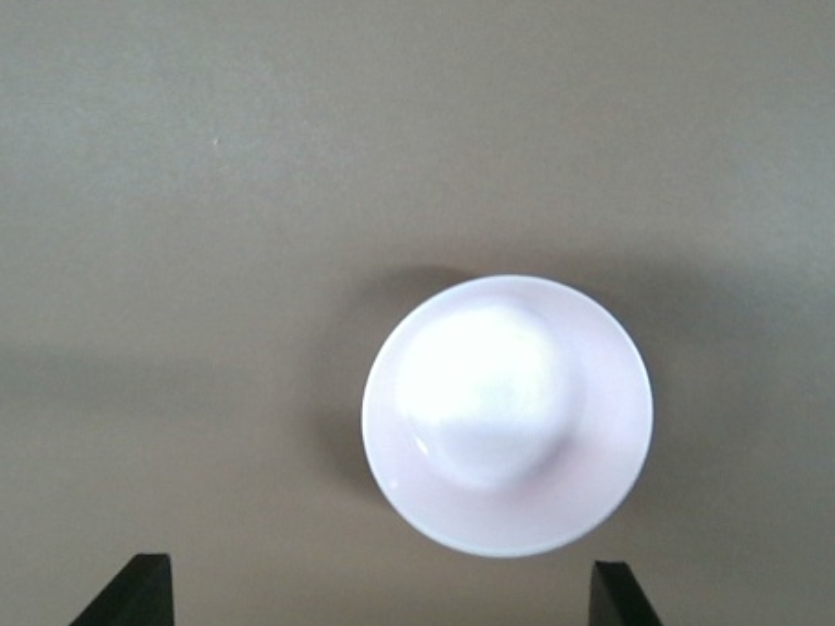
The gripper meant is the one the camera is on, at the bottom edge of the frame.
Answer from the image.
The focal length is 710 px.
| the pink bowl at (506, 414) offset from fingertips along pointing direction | 17.0 cm. |
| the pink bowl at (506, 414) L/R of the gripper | Right. |
